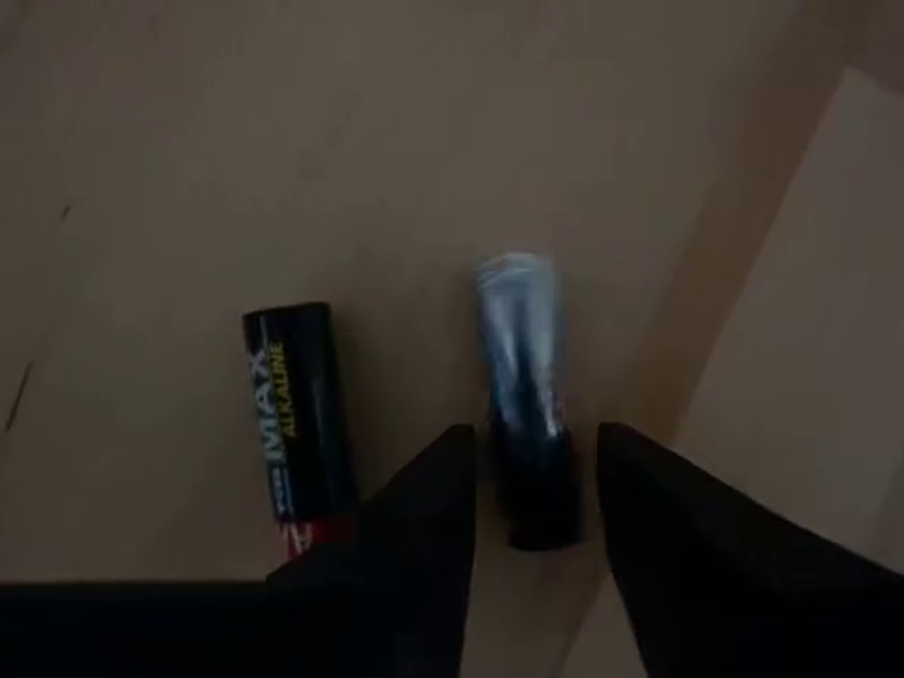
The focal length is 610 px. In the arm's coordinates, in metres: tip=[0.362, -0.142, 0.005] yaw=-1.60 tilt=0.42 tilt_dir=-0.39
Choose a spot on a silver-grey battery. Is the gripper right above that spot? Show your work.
Silver-grey battery: at (522, 385)
Where the gripper would land: (537, 450)
Gap right in the picture ~ -0.004 m
Gap up in the picture ~ 0.012 m
Picture right, in the arm's axes = (cos(yaw), sin(yaw)) = (cos(-1.60), sin(-1.60)) = (-0.029, -1.000)
Picture up, in the arm's axes = (-sin(yaw), cos(yaw)) = (1.000, -0.029)
Move = gap right * picture right + gap up * picture up = -0.004 * (-0.029, -1.000) + 0.012 * (1.000, -0.029) = (0.012, 0.004) m
Goal = tip + move = (0.362, -0.142) + (0.012, 0.004) = (0.374, -0.138) m
Distance to move = sqrt(0.012**2 + 0.004**2) = 0.013 m
Lined up (within 0.02 m)? 0.013 < 0.02, so yes
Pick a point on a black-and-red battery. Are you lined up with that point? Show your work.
Black-and-red battery: at (292, 424)
Where the gripper would land: (537, 450)
Gap right in the picture ~ -0.042 m
Gap up in the picture ~ 0.006 m
Picture right, in the arm's axes = (cos(yaw), sin(yaw)) = (cos(-1.60), sin(-1.60)) = (-0.029, -1.000)
Picture up, in the arm's axes = (-sin(yaw), cos(yaw)) = (1.000, -0.029)
Move = gap right * picture right + gap up * picture up = -0.042 * (-0.029, -1.000) + 0.006 * (1.000, -0.029) = (0.007, 0.042) m
Goal = tip + move = (0.362, -0.142) + (0.007, 0.042) = (0.369, -0.100) m
Distance to move = sqrt(0.007**2 + 0.042**2) = 0.043 m
Lined up (within 0.02 m)? 0.043 >= 0.02, so no
